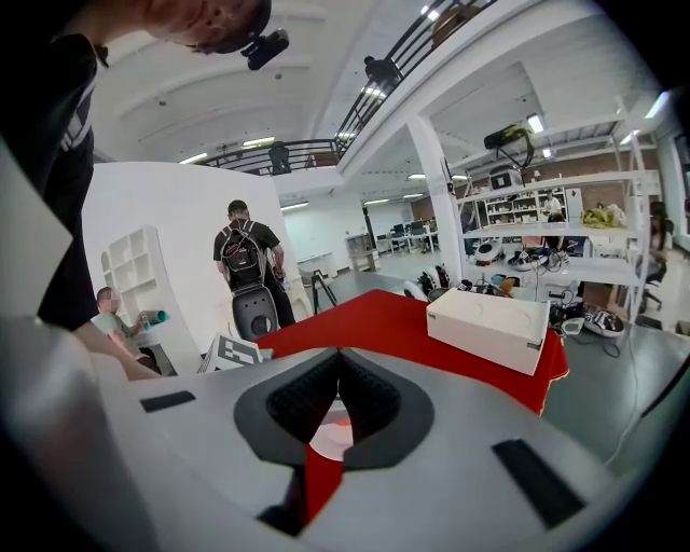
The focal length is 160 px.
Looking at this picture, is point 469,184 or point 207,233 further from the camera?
point 469,184

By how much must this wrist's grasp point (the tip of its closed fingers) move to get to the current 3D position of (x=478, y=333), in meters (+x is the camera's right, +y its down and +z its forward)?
(0.251, 0.059, 0.131)

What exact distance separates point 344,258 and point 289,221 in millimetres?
1936

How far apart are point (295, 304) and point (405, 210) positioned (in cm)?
603.3

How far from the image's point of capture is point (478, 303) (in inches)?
11.80

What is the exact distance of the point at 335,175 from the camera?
356.8 cm

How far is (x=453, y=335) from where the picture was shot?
290mm

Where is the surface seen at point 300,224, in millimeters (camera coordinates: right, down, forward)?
(-1254, -1361, 4467)

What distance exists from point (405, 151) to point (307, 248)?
3.480 meters

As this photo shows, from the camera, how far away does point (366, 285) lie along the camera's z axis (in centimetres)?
337.1

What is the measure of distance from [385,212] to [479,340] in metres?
6.240

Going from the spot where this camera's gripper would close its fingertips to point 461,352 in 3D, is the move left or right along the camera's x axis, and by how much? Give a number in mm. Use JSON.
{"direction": "right", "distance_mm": 253}

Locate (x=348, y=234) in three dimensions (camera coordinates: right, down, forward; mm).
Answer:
(141, -1164, 4913)

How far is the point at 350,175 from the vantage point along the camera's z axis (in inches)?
130.59

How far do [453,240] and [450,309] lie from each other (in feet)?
6.207

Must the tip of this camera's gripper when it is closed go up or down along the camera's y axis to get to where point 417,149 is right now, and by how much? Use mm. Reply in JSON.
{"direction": "up", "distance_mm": 1636}

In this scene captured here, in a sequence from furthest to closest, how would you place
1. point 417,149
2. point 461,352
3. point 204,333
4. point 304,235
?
point 304,235, point 417,149, point 204,333, point 461,352

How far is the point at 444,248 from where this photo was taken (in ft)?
6.281

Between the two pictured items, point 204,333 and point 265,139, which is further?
point 265,139

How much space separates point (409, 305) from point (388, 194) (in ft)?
18.971

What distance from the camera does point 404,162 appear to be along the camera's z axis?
356.6 cm

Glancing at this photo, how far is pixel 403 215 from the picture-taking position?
611.1cm

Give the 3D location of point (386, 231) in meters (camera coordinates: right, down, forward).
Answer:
(1.591, -1.548, 5.917)

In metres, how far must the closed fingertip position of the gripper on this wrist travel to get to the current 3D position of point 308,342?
0.427

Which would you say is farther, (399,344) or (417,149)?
(417,149)

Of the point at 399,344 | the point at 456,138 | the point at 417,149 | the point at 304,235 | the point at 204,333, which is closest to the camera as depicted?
the point at 399,344

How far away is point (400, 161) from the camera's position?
3434 mm
